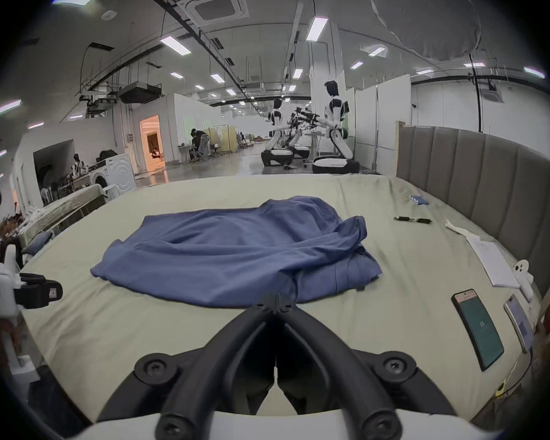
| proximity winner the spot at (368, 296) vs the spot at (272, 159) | the spot at (368, 296) |
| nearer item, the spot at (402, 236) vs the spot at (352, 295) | the spot at (352, 295) |
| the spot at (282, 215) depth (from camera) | 41 cm |
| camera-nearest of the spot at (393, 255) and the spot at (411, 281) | the spot at (411, 281) |
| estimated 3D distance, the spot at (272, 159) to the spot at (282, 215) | 357 cm |
